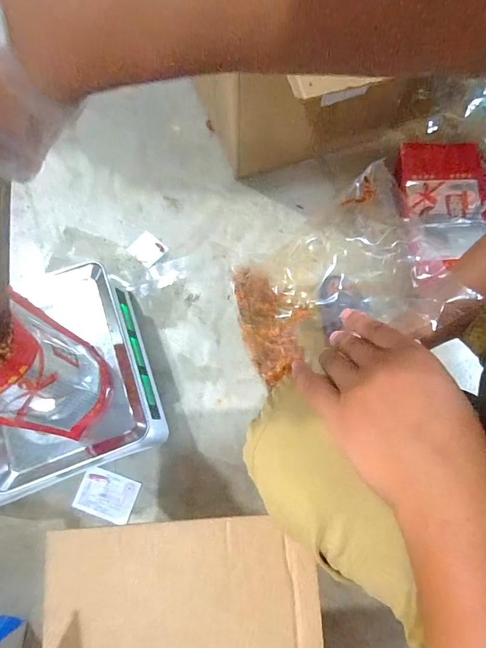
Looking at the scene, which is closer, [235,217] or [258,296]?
[258,296]

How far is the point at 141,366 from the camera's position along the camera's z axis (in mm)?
633

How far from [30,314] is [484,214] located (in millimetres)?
863

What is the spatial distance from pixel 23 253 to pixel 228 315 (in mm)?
455

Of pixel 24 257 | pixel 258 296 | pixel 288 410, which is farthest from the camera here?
pixel 24 257

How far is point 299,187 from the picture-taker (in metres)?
0.804

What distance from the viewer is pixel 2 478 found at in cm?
51.8

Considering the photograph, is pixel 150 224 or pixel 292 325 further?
pixel 150 224

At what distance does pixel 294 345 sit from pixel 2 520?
580mm

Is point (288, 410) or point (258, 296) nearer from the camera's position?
point (288, 410)

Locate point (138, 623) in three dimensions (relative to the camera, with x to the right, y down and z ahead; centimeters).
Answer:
(-10.8, 31.0, 37.3)

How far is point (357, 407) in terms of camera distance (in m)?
0.220

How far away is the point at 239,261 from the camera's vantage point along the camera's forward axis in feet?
2.504

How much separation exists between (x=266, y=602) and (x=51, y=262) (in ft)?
2.336

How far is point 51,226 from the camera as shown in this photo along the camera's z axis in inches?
30.76

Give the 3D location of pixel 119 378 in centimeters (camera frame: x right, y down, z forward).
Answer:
(-20.4, 9.1, 59.5)

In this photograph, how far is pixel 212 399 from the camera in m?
0.671

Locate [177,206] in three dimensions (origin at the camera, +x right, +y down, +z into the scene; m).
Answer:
(-0.148, -0.263, 0.807)

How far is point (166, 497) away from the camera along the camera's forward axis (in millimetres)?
611

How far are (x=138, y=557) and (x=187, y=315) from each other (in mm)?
432

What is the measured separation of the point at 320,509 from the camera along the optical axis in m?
0.236

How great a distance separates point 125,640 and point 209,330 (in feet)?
1.529

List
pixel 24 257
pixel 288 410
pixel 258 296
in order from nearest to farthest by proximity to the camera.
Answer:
pixel 288 410
pixel 258 296
pixel 24 257
